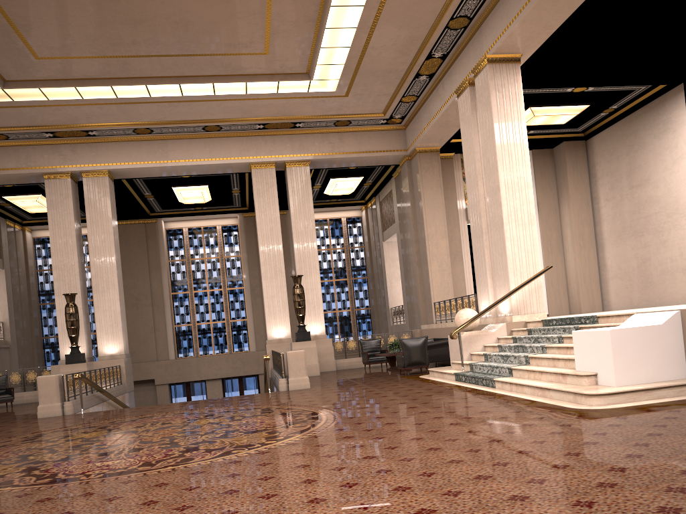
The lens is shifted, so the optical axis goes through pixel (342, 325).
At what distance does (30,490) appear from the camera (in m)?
4.96

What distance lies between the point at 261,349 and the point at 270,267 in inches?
283

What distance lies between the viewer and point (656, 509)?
3.05m

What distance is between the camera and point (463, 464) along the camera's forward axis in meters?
4.41

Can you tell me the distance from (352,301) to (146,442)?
18.5 meters

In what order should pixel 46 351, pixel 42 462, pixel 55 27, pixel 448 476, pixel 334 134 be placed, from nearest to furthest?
pixel 448 476 < pixel 42 462 < pixel 55 27 < pixel 334 134 < pixel 46 351

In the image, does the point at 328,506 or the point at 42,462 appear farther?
the point at 42,462

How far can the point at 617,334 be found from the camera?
6819mm

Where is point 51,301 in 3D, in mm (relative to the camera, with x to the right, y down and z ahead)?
(-11583, -921, 23433)

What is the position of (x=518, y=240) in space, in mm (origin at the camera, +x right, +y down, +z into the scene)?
(3532, -1690, 11854)

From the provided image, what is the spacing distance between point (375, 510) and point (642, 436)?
8.52 ft

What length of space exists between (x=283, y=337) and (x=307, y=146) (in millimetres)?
5754

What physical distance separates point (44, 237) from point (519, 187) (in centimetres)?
1929

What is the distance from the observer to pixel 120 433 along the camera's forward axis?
26.6 feet

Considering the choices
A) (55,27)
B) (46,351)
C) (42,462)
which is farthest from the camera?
(46,351)

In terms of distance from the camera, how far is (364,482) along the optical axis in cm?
416

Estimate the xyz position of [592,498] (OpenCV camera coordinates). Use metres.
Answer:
(1.41, 0.98, 3.34)

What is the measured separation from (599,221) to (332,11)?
10943 mm

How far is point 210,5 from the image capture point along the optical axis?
11058 millimetres

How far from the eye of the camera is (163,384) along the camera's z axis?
2312 centimetres

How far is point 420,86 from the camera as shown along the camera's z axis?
15.2 m

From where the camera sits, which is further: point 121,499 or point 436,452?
point 436,452

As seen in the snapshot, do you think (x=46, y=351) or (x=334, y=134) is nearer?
(x=334, y=134)
